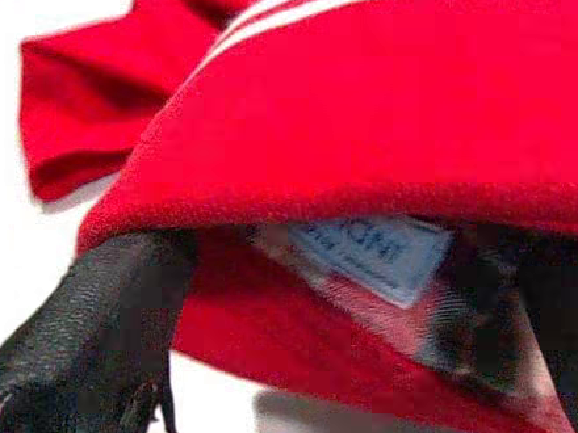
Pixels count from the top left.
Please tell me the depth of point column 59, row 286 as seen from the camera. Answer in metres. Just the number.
0.070
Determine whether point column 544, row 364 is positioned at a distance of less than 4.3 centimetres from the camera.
Nope
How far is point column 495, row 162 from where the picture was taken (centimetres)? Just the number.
6.9
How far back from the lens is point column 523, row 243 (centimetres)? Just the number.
9.1
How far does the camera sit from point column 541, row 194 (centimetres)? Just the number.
6.7
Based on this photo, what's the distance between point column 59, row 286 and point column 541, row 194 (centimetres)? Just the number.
6.3
